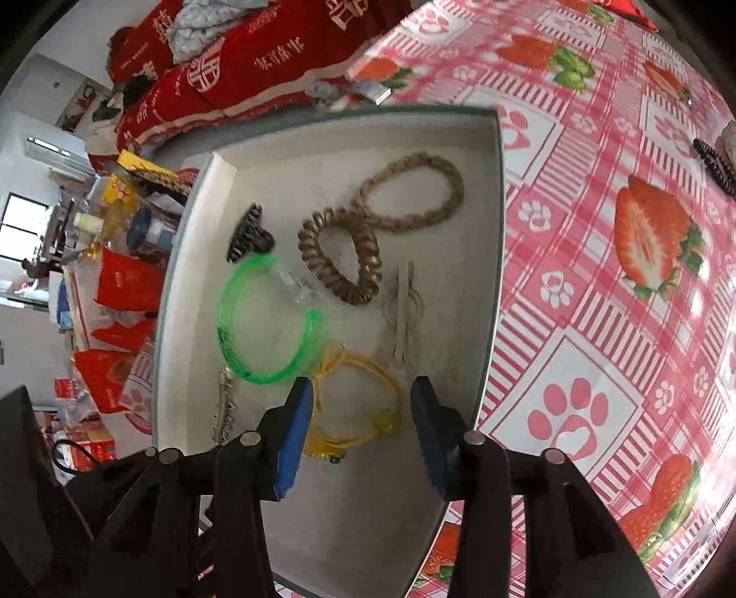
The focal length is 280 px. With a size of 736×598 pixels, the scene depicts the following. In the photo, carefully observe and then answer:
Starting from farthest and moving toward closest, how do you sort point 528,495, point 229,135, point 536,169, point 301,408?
point 229,135
point 536,169
point 301,408
point 528,495

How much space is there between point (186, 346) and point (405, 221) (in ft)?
0.614

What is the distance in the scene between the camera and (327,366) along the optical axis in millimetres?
148

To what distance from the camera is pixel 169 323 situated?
0.178m

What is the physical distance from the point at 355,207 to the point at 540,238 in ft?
0.337

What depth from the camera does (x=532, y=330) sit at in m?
0.119

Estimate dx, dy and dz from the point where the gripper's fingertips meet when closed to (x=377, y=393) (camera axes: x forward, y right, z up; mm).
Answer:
(9, 8, -4)

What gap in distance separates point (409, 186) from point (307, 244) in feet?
0.214

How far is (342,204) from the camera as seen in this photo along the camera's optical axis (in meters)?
0.160

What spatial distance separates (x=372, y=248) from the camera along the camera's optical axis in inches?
4.95

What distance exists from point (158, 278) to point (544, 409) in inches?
23.11

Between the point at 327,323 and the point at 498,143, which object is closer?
the point at 498,143

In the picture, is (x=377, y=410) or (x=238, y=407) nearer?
(x=377, y=410)

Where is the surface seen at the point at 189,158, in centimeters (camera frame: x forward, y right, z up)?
(93.7, -75.0, 68.5)

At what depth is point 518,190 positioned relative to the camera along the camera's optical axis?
0.128 m

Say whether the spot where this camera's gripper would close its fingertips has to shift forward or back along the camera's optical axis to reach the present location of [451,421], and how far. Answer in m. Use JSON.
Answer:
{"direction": "back", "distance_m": 0.043}

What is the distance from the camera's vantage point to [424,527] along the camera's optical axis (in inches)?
4.68

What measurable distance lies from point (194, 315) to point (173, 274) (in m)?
0.039

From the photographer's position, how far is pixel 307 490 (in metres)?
0.147

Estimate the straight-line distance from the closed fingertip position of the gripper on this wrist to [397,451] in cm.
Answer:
3.8

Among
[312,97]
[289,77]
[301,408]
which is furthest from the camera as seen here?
[289,77]

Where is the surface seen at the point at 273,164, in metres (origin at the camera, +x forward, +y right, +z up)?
(0.188, -0.067, 0.115)

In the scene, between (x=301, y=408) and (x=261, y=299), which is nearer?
(x=301, y=408)

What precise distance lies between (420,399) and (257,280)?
12.8 cm

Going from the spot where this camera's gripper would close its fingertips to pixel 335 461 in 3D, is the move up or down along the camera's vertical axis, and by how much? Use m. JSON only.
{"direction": "down", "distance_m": 0.040}

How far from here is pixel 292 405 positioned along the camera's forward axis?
3.80 inches

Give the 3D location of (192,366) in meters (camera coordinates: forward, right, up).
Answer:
(0.198, -0.136, -0.043)
